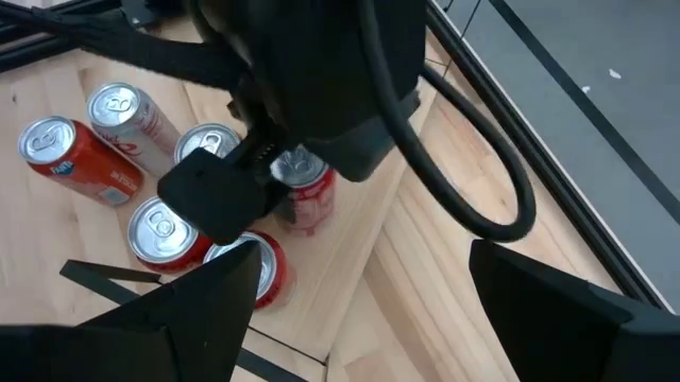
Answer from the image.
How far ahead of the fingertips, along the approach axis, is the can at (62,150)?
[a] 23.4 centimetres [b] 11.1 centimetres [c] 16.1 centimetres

[a] 23.4 centimetres

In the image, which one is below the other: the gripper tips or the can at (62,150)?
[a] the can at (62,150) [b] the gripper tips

[b] the gripper tips

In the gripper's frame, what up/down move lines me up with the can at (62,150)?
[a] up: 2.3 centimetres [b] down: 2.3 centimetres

[b] down: 2.3 centimetres

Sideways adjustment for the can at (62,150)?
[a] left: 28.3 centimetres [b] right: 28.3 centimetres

[a] left: 28.3 centimetres

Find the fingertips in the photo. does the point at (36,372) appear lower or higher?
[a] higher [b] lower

[b] lower

